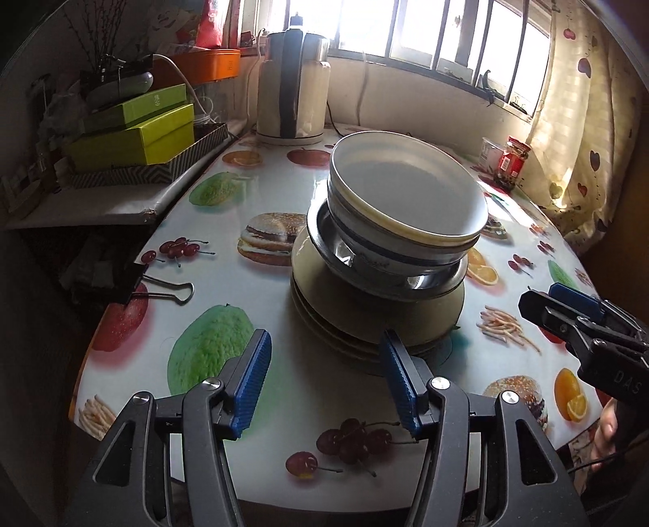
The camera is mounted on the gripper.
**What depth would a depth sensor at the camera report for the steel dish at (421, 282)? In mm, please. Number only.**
155

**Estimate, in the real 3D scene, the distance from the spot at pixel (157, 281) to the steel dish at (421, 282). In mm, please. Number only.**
225

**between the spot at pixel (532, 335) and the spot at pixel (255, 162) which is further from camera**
spot at pixel (255, 162)

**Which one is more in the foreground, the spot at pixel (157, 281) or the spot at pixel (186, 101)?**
spot at pixel (157, 281)

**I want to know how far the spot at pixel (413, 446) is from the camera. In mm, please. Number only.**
131

